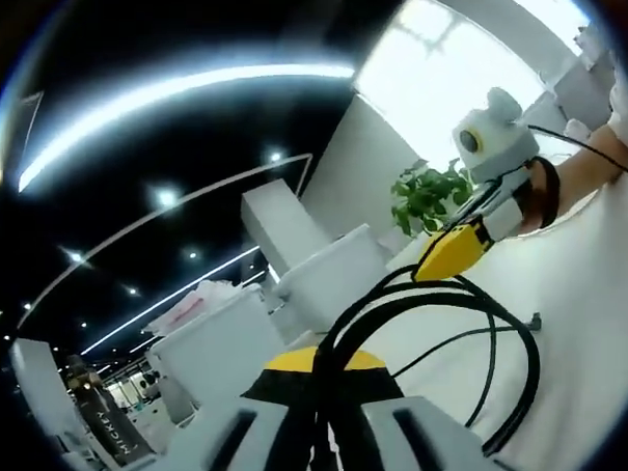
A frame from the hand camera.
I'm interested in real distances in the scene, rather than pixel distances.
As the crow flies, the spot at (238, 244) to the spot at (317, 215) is 1.91 m.
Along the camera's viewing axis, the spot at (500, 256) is 0.28 m out.
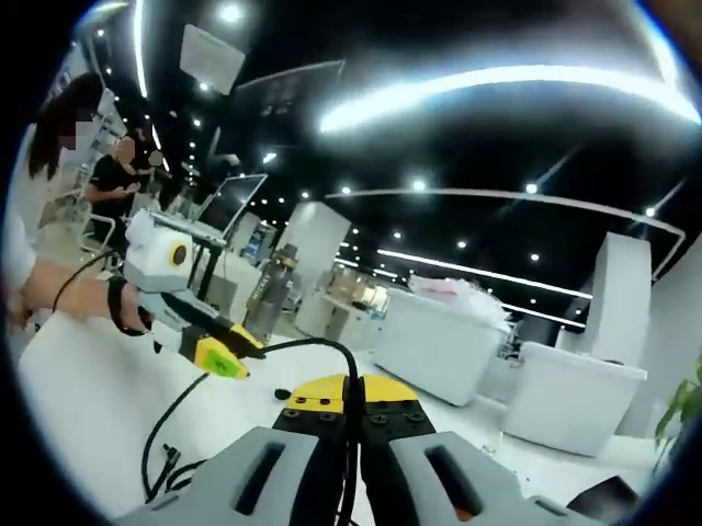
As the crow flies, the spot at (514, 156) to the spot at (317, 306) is 3.66 m.
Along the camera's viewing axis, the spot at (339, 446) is 0.05 m out.
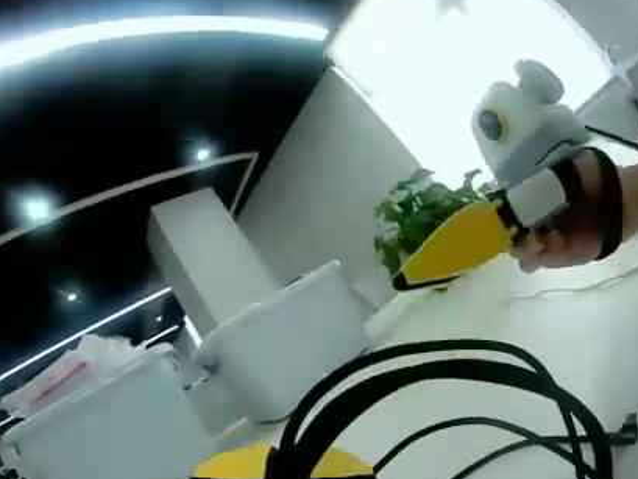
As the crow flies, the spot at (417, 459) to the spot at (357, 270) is 3.23 m.
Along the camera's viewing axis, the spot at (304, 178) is 3.59 m out.
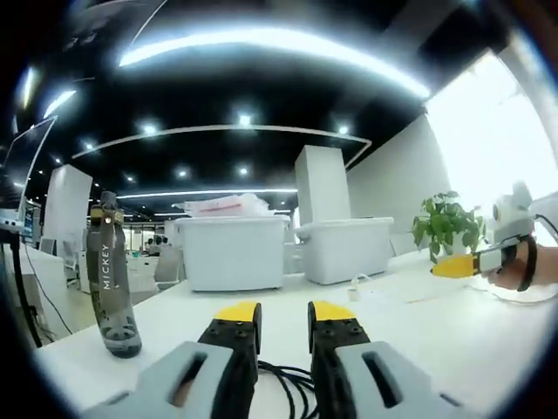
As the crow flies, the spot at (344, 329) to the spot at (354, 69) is 2.64 m.
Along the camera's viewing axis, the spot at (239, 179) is 4.70 m out.
